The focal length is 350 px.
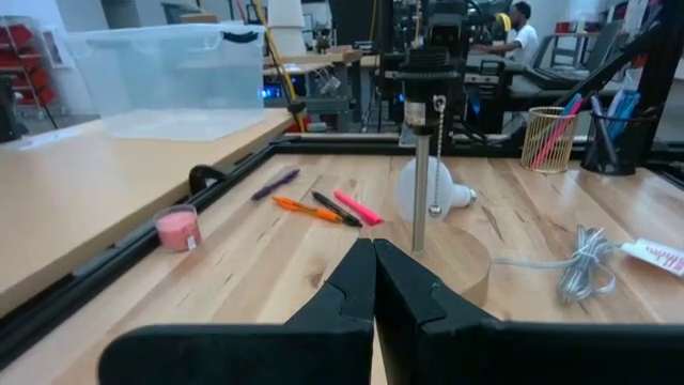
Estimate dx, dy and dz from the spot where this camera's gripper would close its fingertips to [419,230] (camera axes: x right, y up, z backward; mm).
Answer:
(62, -16, -228)

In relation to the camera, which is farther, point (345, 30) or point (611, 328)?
point (345, 30)

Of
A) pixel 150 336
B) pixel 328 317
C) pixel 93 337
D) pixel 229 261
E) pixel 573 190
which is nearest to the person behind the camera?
pixel 150 336

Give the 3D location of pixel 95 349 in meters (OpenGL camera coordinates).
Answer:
(-0.215, -0.133, -0.294)

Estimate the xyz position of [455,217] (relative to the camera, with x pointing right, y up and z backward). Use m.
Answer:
(0.150, -0.031, -0.468)

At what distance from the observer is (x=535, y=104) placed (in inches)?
36.62

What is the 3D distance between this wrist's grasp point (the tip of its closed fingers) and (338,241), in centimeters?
32.5

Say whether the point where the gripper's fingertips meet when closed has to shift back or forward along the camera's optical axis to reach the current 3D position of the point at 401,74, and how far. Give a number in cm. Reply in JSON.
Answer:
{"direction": "forward", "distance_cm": 16.1}

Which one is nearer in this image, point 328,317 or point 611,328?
point 611,328

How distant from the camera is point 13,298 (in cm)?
35.6

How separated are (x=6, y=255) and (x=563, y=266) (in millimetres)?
647

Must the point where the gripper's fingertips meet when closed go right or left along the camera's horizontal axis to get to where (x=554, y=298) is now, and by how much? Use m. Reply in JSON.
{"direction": "right", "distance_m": 0.183}

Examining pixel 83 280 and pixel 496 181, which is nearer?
pixel 83 280

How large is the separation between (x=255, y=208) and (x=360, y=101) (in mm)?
2079

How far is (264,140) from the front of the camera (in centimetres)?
91.7

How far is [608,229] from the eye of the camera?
0.417 meters

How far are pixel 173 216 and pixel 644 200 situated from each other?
25.31 inches

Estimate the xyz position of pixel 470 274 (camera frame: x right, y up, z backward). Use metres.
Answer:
(0.116, -0.073, -0.318)

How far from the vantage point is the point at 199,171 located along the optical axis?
60.6 cm

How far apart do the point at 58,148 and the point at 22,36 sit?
13.295 ft

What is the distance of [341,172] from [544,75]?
81.9 cm

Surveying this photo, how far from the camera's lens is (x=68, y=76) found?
3720 millimetres

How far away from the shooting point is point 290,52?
2.123 meters

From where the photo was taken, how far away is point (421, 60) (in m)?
0.263

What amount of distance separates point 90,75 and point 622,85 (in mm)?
1183

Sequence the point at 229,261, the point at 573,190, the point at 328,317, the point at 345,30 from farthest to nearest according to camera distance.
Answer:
1. the point at 345,30
2. the point at 573,190
3. the point at 229,261
4. the point at 328,317

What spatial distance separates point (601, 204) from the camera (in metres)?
0.475
